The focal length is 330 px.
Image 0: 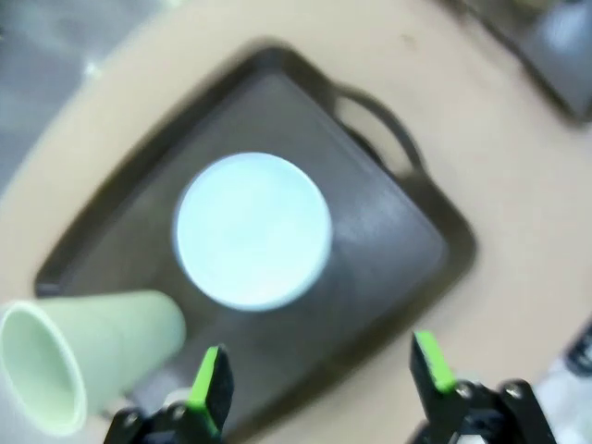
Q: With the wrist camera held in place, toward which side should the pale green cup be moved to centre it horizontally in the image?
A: Right
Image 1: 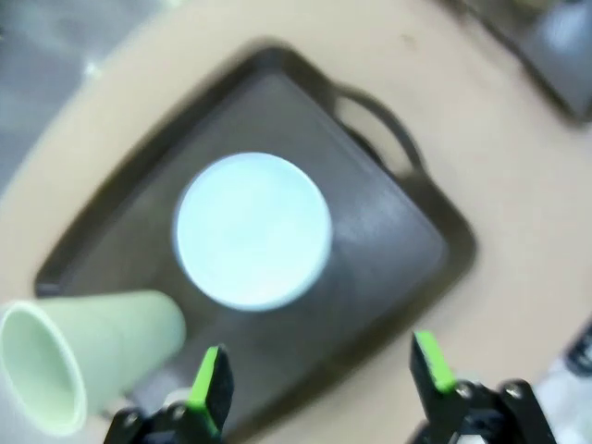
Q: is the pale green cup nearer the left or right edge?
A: Left
